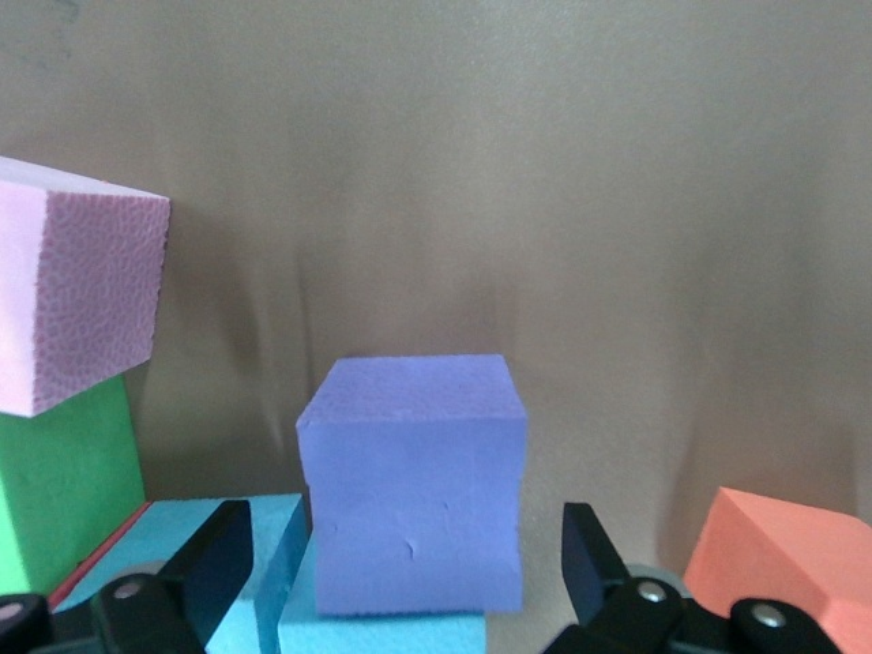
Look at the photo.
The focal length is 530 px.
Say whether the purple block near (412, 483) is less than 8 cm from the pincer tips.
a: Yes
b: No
a
